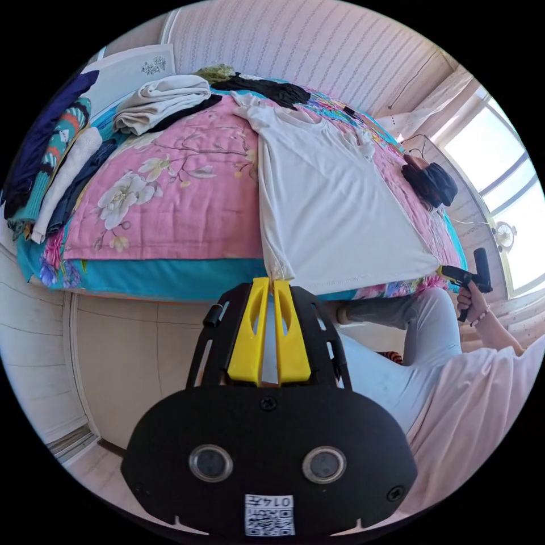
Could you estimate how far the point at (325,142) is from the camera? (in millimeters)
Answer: Approx. 390 mm
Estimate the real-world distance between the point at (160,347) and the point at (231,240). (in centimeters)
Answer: Approx. 73.3 cm
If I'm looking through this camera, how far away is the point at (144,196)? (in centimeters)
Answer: Approx. 21.0 cm
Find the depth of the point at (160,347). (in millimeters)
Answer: Approx. 620 mm
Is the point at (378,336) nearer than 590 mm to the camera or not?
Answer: No
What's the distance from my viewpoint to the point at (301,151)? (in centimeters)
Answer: Approx. 33.5 cm
